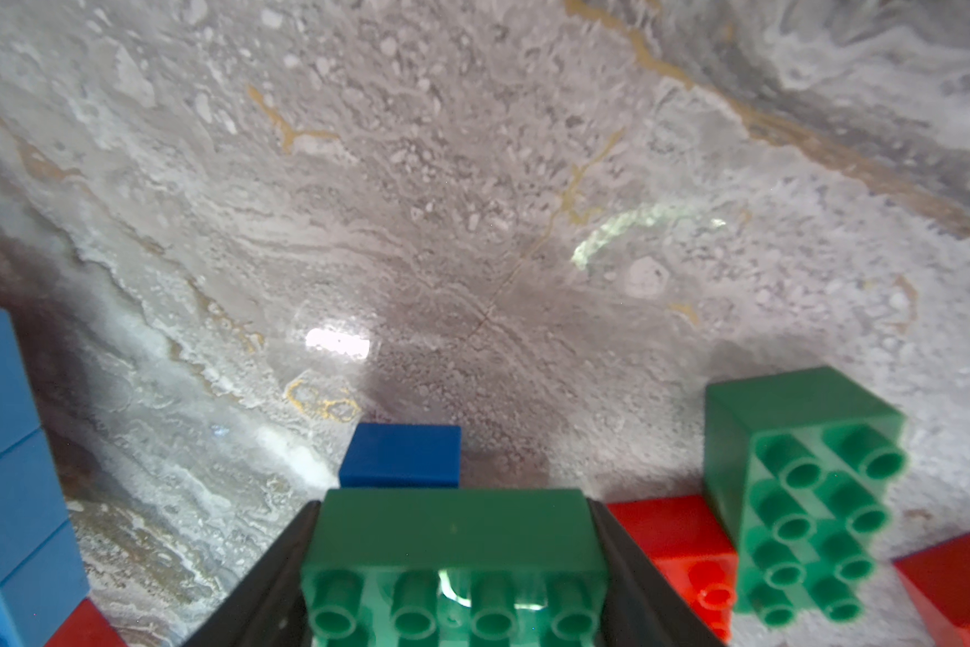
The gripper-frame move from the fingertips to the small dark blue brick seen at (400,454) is 1.4 centimeters left, 0.9 centimeters up and 1.3 centimeters forward.
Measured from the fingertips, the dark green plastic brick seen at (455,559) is 1.9 centimeters away.
